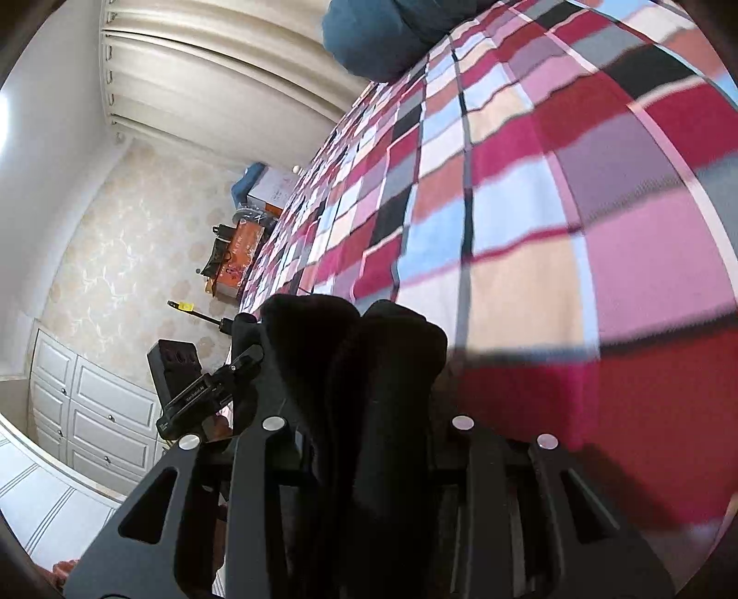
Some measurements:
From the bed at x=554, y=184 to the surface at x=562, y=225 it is 3 cm.
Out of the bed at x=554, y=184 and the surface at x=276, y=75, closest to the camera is the bed at x=554, y=184.
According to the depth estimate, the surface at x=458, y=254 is 17 cm from the camera.
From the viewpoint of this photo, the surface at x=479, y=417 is 11 cm away.
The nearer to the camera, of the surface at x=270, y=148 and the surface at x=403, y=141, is the surface at x=403, y=141.
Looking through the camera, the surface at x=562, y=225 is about 11 cm away.
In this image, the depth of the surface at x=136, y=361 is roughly 161 cm.
